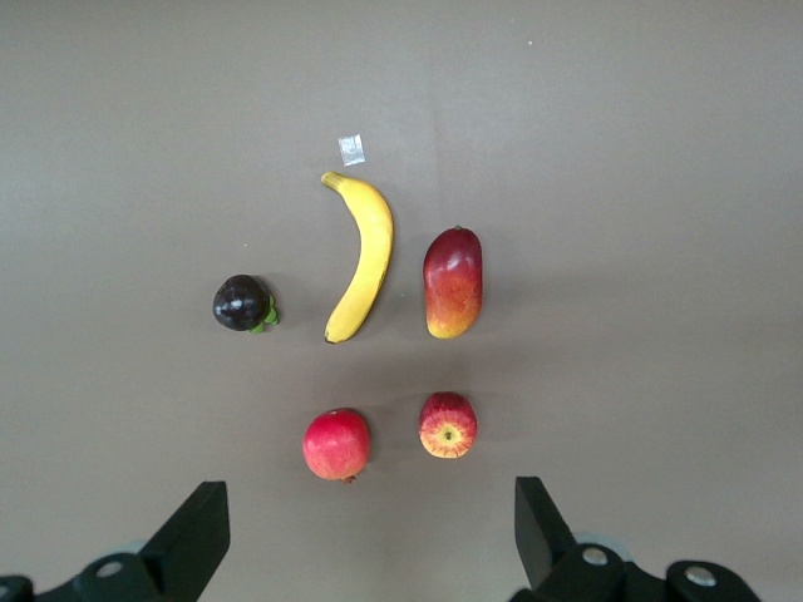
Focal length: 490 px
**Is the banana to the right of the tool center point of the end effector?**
No.

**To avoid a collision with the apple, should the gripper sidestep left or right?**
Left.

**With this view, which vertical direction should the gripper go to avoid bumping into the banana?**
Down.

